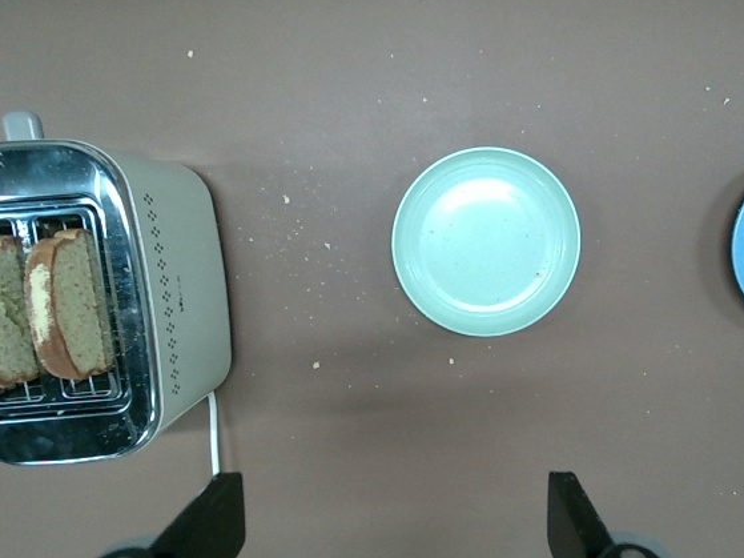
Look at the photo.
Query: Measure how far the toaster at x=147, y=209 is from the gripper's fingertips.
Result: I estimate 344 mm.
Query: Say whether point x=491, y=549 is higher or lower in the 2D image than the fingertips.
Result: Point x=491, y=549 is lower in the 2D image.
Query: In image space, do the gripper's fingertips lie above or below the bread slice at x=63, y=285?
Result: In the picture, the gripper's fingertips are below the bread slice at x=63, y=285.
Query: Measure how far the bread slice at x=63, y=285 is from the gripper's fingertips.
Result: I estimate 306 mm.
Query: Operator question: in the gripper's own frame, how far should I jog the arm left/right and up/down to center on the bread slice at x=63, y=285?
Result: The gripper should go 239 mm left and 48 mm up.
